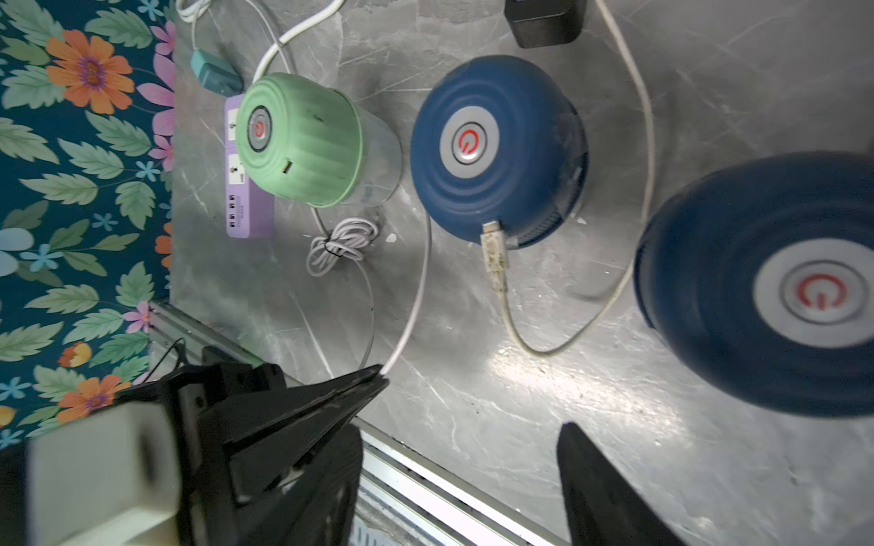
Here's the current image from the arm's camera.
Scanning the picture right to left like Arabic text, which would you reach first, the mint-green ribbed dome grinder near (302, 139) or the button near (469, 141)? The button
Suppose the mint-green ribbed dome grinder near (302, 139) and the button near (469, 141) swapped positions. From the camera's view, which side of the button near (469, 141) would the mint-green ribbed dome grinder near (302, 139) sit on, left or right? Right
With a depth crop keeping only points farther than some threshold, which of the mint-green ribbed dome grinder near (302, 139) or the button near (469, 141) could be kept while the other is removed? The mint-green ribbed dome grinder
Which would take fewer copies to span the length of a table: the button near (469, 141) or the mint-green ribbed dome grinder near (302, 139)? The mint-green ribbed dome grinder
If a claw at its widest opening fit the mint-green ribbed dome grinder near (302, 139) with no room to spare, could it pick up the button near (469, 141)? Yes
